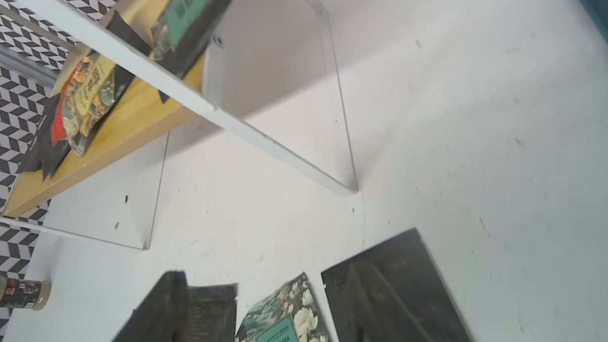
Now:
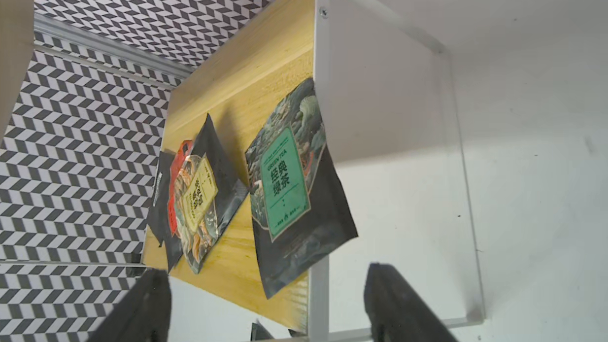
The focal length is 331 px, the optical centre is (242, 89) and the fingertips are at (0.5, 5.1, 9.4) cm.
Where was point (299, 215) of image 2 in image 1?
[201, 9]
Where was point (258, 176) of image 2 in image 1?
[163, 25]
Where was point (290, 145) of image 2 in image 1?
out of view
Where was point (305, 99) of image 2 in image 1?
out of view
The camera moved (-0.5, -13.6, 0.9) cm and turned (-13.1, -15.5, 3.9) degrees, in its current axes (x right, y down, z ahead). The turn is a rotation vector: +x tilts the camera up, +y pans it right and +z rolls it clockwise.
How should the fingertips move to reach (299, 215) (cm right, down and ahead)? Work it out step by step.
Match in image 1: (201, 9)
Lens distortion: small
Without the rotation = (201, 9) rotated by (13.1, 15.5, -3.9) degrees = (283, -78)
Parallax in y = -78 − 215 = -293 px
Pixels from centre = -78 − 89 = -167 px
Depth = (focal length × move down − pixels from centre × move ahead) ÷ parallax = (331 × (-13.6) − (-167) × 0.9) ÷ (-293) = (-4501.6 − (-150.3)) ÷ (-293) = -4351.3 ÷ (-293) = 14.9 cm
Right of the camera ≈ 2.5 cm
Down from the camera ≈ 5.2 cm
From the fingertips = (right, down, depth) − fingertips = (2.5, 5.2, 14.9) − (0.5, 5.1, 9.4) = (2.0, 0.1, 5.5) cm
Between the fingers? no
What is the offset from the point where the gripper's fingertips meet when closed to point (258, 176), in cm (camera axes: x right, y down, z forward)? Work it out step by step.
Match in image 1: (163, 25)
Lens distortion: small
Without the rotation = (163, 25) rotated by (13.1, 15.5, -3.9) degrees = (245, -53)
Parallax in y = -53 − 176 = -229 px
Pixels from centre = -53 − 89 = -142 px
Depth = (focal length × move down − pixels from centre × move ahead) ÷ parallax = (331 × (-13.6) − (-142) × 0.9) ÷ (-229) = (-4501.6 − (-127.8)) ÷ (-229) = -4373.8 ÷ (-229) = 19.1 cm
Right of the camera ≈ 0.9 cm
Down from the camera ≈ 4.7 cm
From the fingertips = (right, down, depth) − fingertips = (0.9, 4.7, 19.1) − (0.5, 5.1, 9.4) = (0.4, -0.4, 9.7) cm
Between the fingers? no
